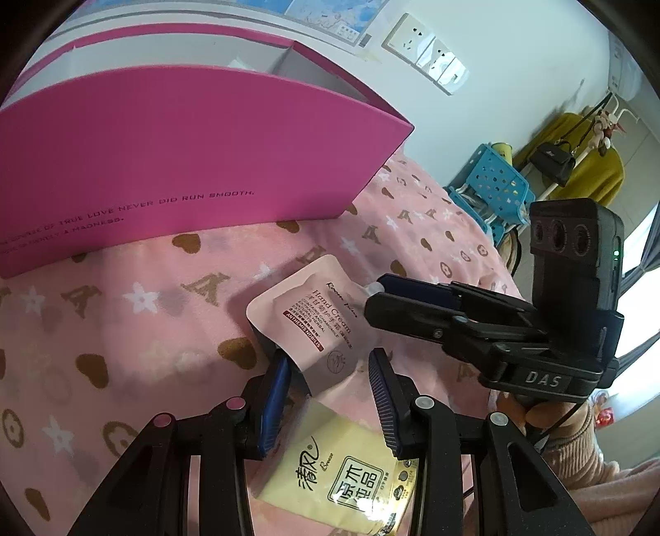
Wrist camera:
From where the picture was taken, the pink hand cream pouch at 307,316 is about 13.0 centimeters away.
The estimated distance from the surface at 290,90 to the surface at 275,111 is 1.2 centimeters.
The distance between the lens and the yellow tissue pack at 351,474 is 8.2 centimeters.
The camera sees the open magenta box at 186,157 at a depth of 8.9 centimeters.
The direct distance between the blue basket at 493,182 and the pink patterned blanket at 136,330 works out to 87.9 centimeters.
Out of the blue basket at 493,182 and the pink patterned blanket at 136,330, the one further from the camera is the blue basket.
Of the surface at 290,90 and the surface at 402,264, the one farther from the camera is the surface at 402,264.
With the surface at 199,95 set to zero depth, the surface at 546,342 sits at 3.4 centimeters.
